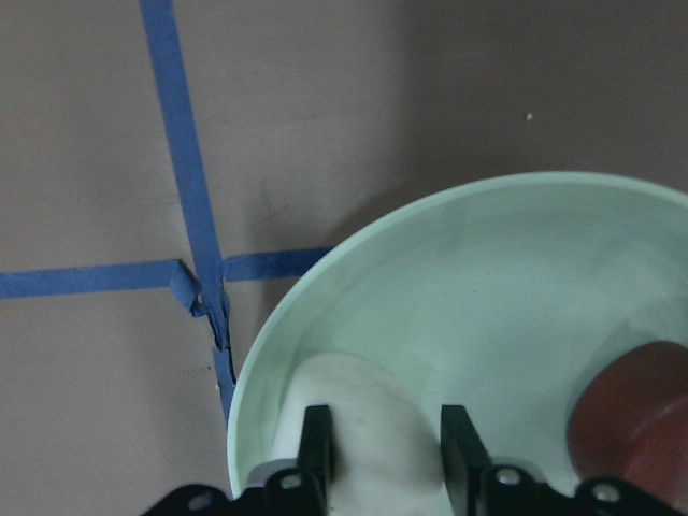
The spot at (x=438, y=466) vs the spot at (x=159, y=159), which is nearer the lens?
=> The spot at (x=438, y=466) is closest.
In this image, which is closer: the spot at (x=505, y=17) or the spot at (x=15, y=229)?
=> The spot at (x=505, y=17) is closer.
So how far away from us is the spot at (x=641, y=57) in this picture (inches)?
=> It's about 6.0 inches away.
